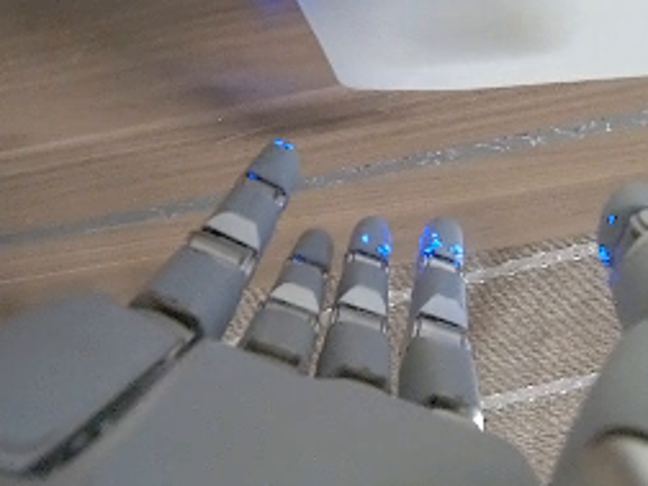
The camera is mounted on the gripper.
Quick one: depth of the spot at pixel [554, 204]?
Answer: From the viewpoint of this photo, the spot at pixel [554, 204] is 37.9 cm away.
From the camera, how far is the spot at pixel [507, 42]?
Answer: Along the camera's viewing axis, the spot at pixel [507, 42] is 18.3 cm out.
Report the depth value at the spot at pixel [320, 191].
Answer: The distance from the camera to the spot at pixel [320, 191] is 31.4 cm.
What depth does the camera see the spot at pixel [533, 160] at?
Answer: From the look of it, the spot at pixel [533, 160] is 29.6 cm from the camera.
